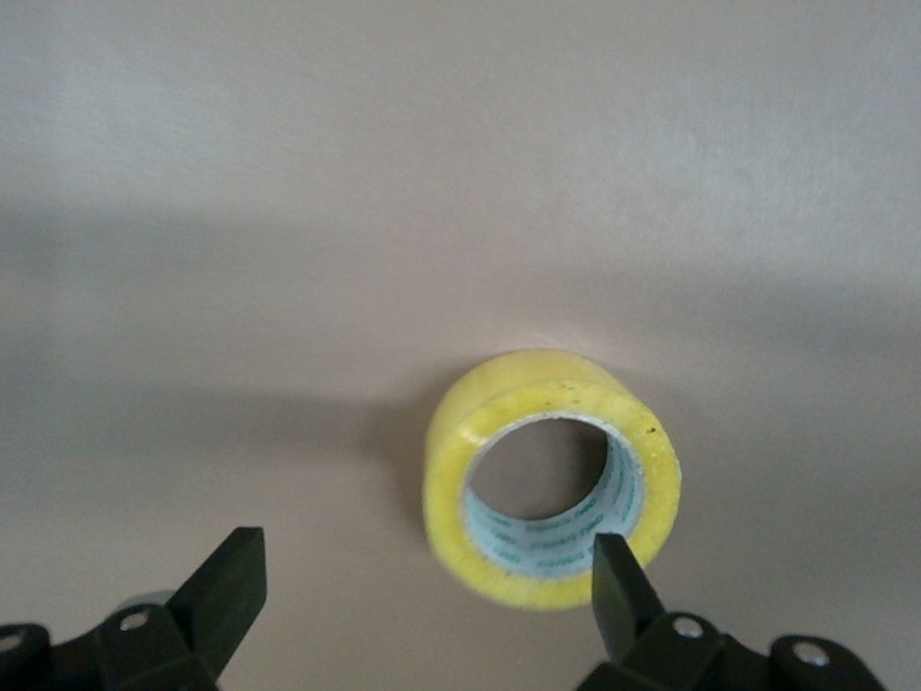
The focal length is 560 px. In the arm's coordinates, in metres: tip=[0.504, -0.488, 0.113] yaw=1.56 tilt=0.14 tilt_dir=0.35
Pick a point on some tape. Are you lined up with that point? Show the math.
Tape: pixel (528, 565)
Going straight down, the gripper lands at: (431, 465)
Gap right in the picture ≈ 0.044 m
Gap up in the picture ≈ -0.057 m
Picture right, in the arm's axes = (cos(yaw), sin(yaw)) = (cos(1.56), sin(1.56)) = (0.011, 1.000)
Picture up, in the arm's axes = (-sin(yaw), cos(yaw)) = (-1.000, 0.011)
Move = gap right · picture right + gap up · picture up = 0.044 · (0.011, 1.000) + (-0.057) · (-1.000, 0.011) = (0.057, 0.043) m
New position = tip + move = (0.504, -0.488) + (0.057, 0.043) = (0.561, -0.445) m
Length of the move = √(0.057² + 0.043²) = 0.071 m
Lined up (within 0.02 m)? 0.071 ≥ 0.02, so no
